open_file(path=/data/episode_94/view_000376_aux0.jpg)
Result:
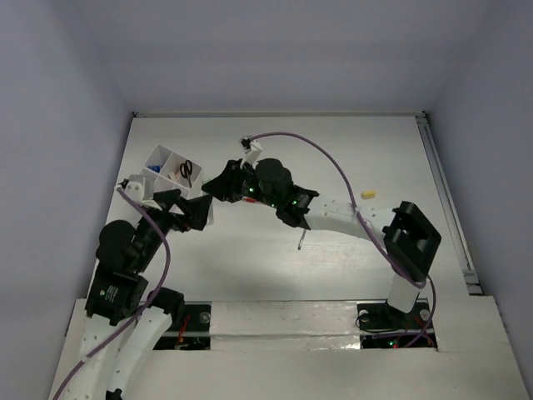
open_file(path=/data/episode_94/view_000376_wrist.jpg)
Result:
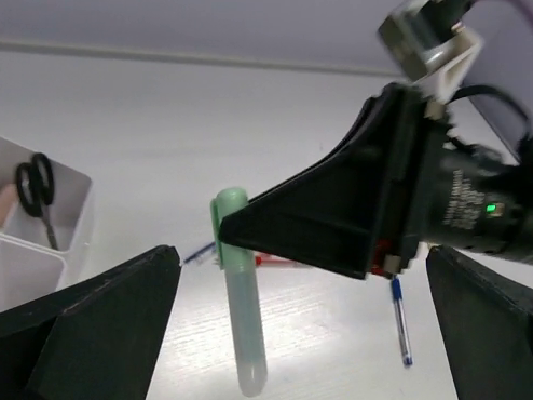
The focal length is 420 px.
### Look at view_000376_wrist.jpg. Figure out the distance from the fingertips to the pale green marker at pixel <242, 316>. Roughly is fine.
4 inches.

